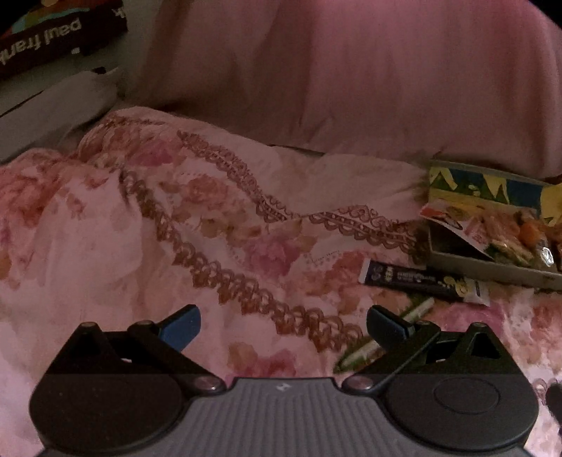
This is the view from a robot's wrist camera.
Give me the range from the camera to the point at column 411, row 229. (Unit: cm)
34.4 centimeters
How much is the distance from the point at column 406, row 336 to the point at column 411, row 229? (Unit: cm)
28.8 centimeters
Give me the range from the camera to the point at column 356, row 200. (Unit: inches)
15.9 inches
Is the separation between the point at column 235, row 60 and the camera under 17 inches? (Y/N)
N
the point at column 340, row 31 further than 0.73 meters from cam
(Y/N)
N
